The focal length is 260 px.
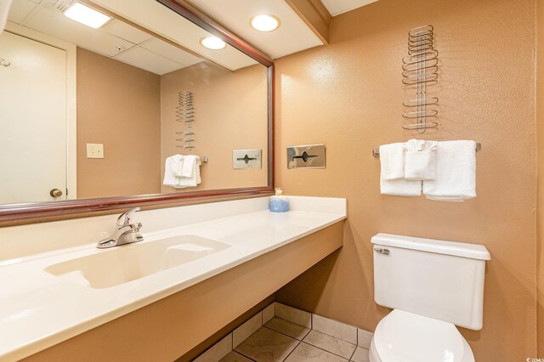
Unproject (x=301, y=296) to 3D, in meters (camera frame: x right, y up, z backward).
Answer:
(0.21, -0.84, -1.91)

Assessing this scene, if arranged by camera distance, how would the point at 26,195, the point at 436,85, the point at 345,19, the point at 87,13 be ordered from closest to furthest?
the point at 26,195, the point at 87,13, the point at 436,85, the point at 345,19

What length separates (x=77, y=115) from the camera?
111 cm

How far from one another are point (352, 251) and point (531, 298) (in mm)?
835

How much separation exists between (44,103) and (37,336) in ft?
3.14

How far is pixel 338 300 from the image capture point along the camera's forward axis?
68.4 inches

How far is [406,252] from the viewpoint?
4.52 ft

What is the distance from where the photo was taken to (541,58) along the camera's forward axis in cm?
116

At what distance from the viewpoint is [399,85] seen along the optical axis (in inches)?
58.6

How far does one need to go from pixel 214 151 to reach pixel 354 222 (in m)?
1.01

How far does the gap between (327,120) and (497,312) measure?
1.36 metres

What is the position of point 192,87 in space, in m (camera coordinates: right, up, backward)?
(-0.48, 0.56, -1.58)

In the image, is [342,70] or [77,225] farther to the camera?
[342,70]

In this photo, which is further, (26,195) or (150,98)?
(150,98)

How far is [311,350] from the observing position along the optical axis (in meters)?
1.62

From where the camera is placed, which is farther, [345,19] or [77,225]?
[345,19]

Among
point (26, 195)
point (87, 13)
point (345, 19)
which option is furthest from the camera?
point (345, 19)

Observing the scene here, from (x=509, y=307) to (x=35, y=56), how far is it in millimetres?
2329

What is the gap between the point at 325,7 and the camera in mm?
1632

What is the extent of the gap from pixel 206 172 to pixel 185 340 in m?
1.04

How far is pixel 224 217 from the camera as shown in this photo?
1570mm

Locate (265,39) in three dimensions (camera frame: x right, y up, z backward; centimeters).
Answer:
(-4, 92, -172)

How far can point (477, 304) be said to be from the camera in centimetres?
123
